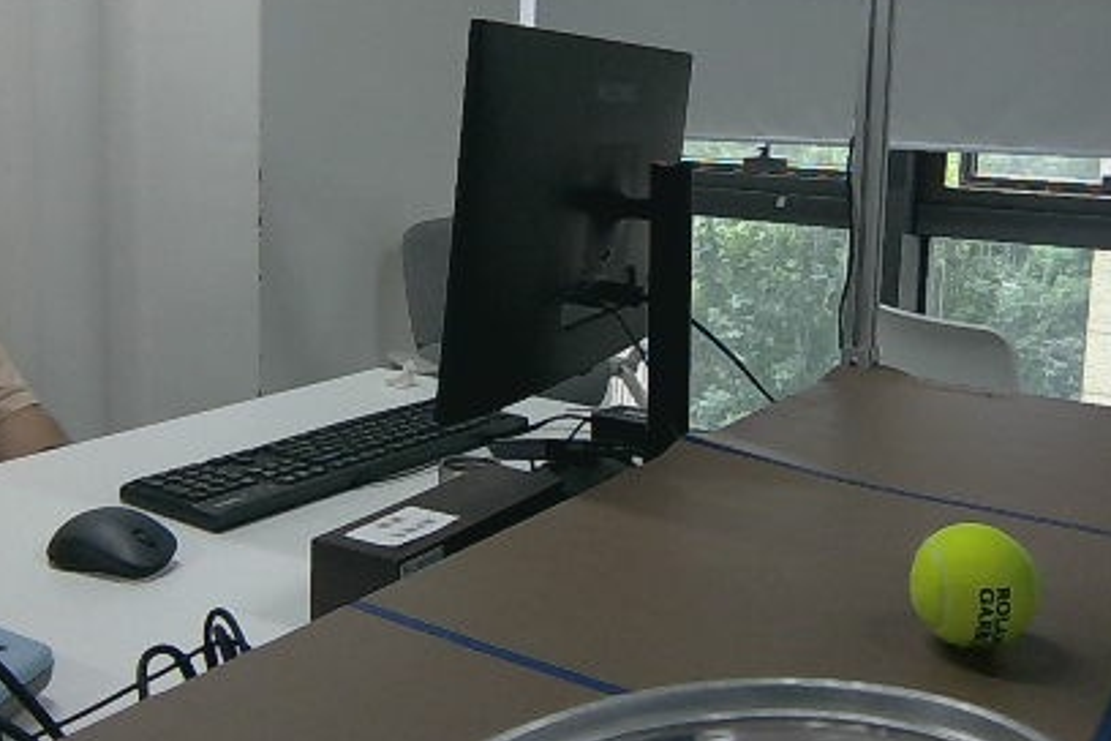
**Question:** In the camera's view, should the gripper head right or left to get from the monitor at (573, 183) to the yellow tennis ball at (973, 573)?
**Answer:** Right

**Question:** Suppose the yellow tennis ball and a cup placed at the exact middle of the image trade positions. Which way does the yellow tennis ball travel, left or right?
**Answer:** Left

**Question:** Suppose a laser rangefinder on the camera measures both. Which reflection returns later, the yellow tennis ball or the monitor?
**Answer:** The monitor

